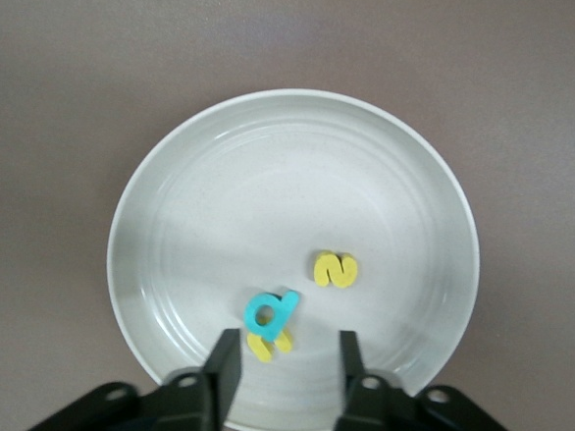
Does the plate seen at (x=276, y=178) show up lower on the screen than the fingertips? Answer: No
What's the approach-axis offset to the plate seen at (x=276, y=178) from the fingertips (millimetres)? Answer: 56 mm
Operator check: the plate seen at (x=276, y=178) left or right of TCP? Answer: Left
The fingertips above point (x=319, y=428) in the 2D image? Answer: Yes
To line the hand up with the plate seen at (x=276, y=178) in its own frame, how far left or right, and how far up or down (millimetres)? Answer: Left: 11 mm / up: 74 mm
